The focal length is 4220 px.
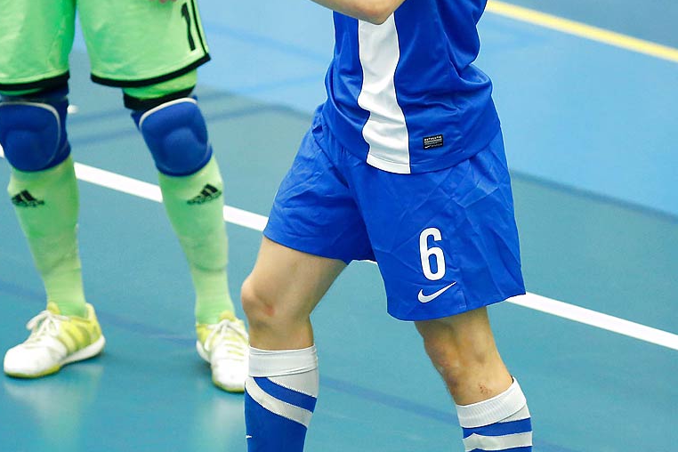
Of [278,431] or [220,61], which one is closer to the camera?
[278,431]

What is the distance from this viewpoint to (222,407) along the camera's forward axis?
12.9 metres

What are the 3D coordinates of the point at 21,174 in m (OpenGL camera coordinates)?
(-1.00, 0.16, -13.32)

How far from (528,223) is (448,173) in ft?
20.4

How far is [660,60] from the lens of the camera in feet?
65.9

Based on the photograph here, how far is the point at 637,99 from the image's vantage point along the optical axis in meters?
19.0

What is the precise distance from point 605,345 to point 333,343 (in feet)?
2.94

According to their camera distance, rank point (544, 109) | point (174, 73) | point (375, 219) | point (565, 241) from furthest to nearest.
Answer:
point (544, 109) → point (565, 241) → point (174, 73) → point (375, 219)

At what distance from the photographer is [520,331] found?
14.1 meters

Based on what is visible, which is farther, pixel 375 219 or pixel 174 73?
pixel 174 73

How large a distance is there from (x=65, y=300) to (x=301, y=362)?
129 inches

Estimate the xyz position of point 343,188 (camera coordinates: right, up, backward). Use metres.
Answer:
(0.01, 0.09, -10.17)

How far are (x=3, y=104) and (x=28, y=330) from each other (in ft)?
3.23

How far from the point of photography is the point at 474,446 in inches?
400

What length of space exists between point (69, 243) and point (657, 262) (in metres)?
2.74

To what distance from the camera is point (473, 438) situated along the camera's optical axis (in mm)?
10146

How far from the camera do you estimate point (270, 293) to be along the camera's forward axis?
10.3m

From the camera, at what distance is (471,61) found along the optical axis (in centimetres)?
1005

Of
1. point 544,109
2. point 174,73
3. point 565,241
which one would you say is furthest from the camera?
point 544,109

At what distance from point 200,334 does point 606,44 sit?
7.33 metres

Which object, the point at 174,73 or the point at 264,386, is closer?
the point at 264,386

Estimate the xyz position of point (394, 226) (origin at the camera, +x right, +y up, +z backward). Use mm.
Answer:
(131, -1, -9940)

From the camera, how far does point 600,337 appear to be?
46.0ft
